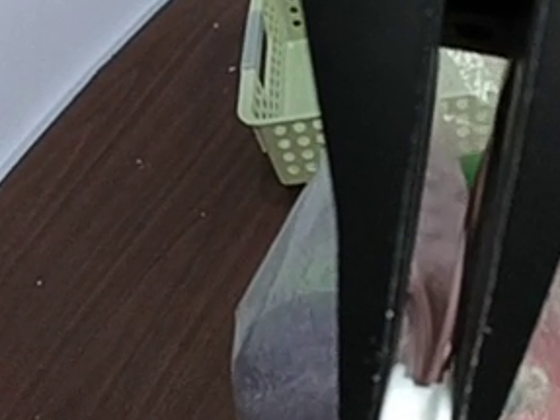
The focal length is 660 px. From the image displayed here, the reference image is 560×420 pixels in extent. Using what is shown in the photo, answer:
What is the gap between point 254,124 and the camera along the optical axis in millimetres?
468

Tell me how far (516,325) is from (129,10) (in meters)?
0.756

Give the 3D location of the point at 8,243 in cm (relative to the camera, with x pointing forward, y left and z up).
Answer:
(57.5, 25.1, -3.3)

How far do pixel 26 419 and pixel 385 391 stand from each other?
1.462 ft

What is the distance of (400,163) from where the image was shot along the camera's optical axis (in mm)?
78

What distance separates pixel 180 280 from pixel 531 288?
0.441 m

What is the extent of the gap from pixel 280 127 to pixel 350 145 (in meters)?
0.397

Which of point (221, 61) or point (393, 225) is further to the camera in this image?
point (221, 61)

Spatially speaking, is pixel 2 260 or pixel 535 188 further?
pixel 2 260

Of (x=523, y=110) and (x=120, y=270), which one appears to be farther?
(x=120, y=270)

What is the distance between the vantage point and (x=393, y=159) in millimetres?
78

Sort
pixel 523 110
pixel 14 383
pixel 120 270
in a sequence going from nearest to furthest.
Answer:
1. pixel 523 110
2. pixel 14 383
3. pixel 120 270

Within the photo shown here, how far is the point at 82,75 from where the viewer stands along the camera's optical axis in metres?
0.714

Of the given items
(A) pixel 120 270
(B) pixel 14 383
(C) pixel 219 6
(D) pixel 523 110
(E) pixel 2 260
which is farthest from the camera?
(C) pixel 219 6

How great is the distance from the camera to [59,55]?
69.2cm

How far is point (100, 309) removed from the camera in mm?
504

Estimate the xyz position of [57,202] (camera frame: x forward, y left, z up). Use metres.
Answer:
(0.591, 0.208, 0.005)

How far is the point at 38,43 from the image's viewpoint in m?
0.661

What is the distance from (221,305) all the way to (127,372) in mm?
85

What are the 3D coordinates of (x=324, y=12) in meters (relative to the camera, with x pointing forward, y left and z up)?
(0.075, -0.005, 0.023)

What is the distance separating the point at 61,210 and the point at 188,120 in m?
0.146

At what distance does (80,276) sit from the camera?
1.737 feet

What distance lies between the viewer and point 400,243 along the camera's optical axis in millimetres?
81
